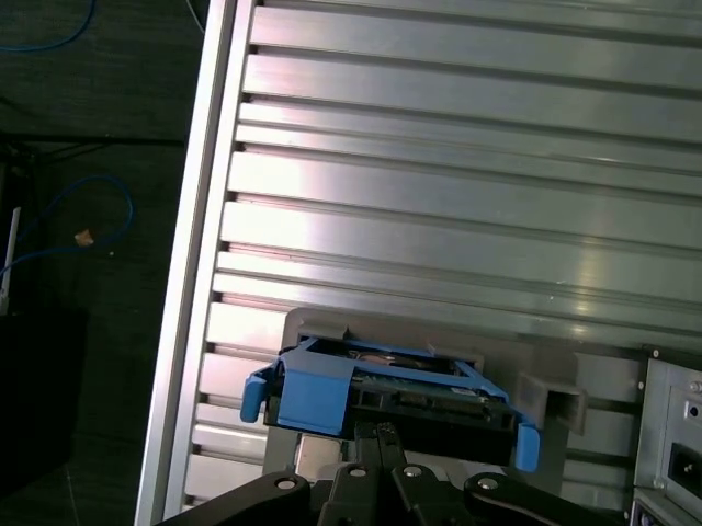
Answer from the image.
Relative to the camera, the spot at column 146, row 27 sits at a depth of one hundred twenty centimetres.
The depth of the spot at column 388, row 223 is thirty-three centimetres.
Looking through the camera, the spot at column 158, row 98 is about one hundred nineteen centimetres away.
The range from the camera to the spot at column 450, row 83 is thirty-three centimetres.
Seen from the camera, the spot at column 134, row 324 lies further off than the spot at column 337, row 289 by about eighty-four centimetres.
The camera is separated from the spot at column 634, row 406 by thirty-two centimetres.
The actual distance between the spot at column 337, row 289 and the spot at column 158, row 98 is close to one hundred twelve centimetres.
